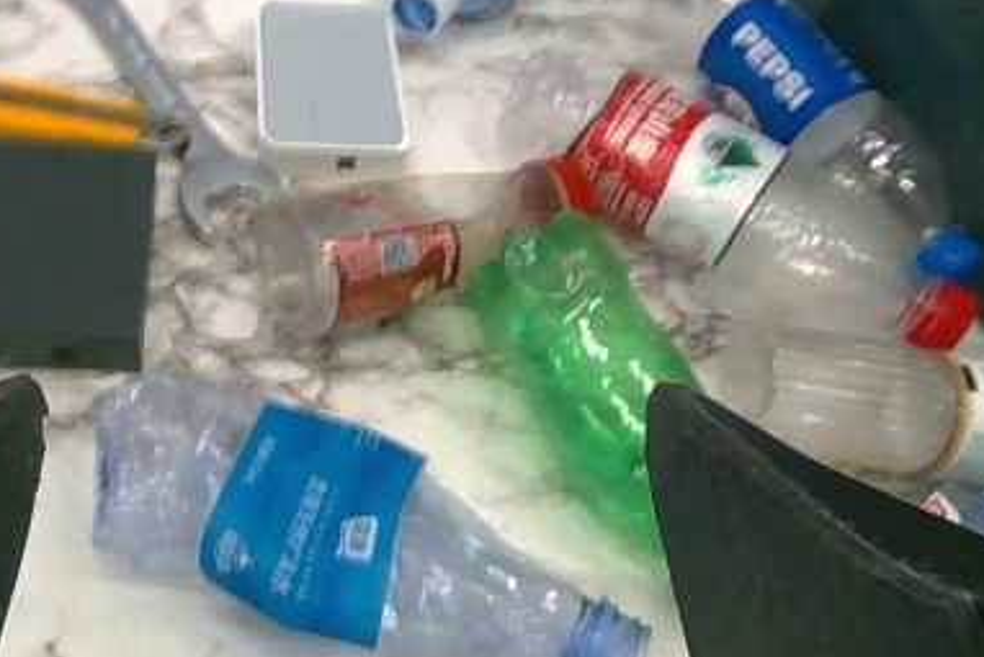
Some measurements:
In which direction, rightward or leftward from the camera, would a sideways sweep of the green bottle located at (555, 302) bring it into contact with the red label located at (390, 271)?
leftward

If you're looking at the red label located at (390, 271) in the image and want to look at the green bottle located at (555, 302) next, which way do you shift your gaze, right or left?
right

